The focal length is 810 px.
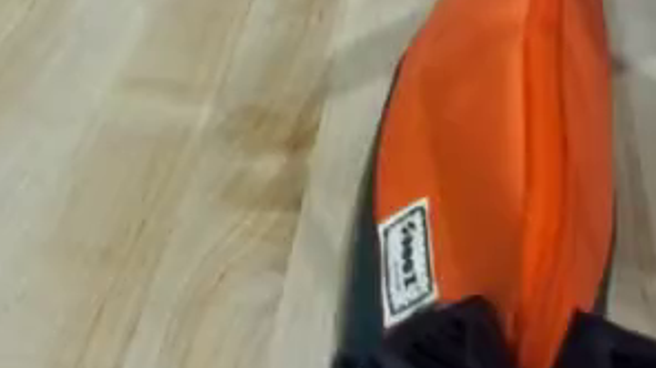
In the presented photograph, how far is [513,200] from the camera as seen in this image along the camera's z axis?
0.192 m

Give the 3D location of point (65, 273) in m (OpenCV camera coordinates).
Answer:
(-0.092, 0.032, 0.280)

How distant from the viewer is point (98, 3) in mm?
393

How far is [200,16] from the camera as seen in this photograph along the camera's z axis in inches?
15.47

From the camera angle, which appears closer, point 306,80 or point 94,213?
point 94,213

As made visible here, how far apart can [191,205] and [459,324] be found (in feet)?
0.513

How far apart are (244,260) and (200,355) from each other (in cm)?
4.3

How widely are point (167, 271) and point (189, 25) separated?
14.8cm

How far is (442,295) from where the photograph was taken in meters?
0.197

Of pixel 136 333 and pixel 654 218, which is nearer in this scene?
pixel 136 333

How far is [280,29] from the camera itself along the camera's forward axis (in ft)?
1.283

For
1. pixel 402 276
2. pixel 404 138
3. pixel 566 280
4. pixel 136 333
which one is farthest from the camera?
pixel 136 333

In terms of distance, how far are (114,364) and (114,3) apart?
7.97 inches

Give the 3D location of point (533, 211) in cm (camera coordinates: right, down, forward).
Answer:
(4.7, 0.7, 18.7)

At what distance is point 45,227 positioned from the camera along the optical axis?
0.966 ft

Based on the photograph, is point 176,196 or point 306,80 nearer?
point 176,196

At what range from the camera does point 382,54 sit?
0.384m

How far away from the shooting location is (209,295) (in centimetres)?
27.9

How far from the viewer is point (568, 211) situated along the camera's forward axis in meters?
0.189

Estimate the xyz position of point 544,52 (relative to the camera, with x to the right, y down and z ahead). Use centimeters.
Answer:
(5.6, -3.4, 21.3)

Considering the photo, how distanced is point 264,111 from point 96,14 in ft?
0.338

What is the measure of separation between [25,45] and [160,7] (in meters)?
0.066

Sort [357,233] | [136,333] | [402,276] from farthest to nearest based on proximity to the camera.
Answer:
[357,233], [136,333], [402,276]
